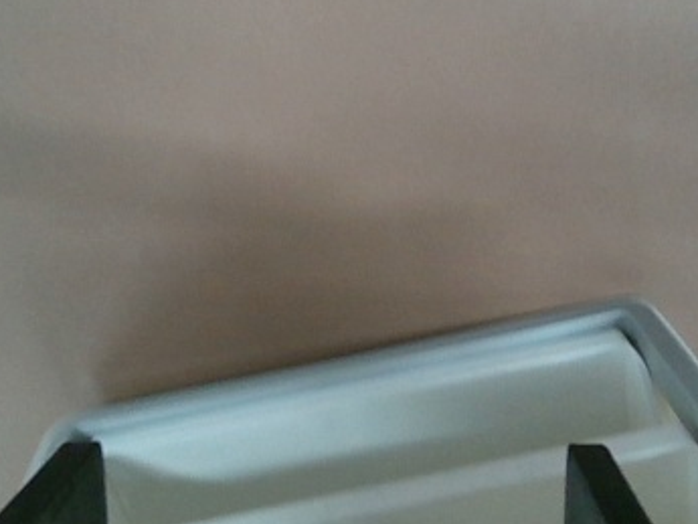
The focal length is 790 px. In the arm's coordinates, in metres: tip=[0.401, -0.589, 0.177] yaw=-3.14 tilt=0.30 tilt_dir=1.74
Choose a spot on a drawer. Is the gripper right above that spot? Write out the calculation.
Drawer: pixel (419, 498)
Going straight down, the gripper lands at: (335, 175)
Gap right in the image ~ 0.028 m
Gap up in the image ~ -0.096 m
Image right, in the arm's axes = (cos(yaw), sin(yaw)) = (cos(-3.14), sin(-3.14)) = (-1.000, -0.002)
Image up, in the arm's axes = (-sin(yaw), cos(yaw)) = (0.002, -1.000)
Move = gap right * image right + gap up * image up = 0.028 * (-1.000, -0.002) + (-0.096) * (0.002, -1.000) = (-0.028, 0.096) m
Goal = tip + move = (0.401, -0.589) + (-0.028, 0.096) = (0.373, -0.493) m
Length of the move = sqrt((-0.028)**2 + 0.096**2) = 0.100 m
Lined up (within 0.02 m)? 0.100 >= 0.02, so no
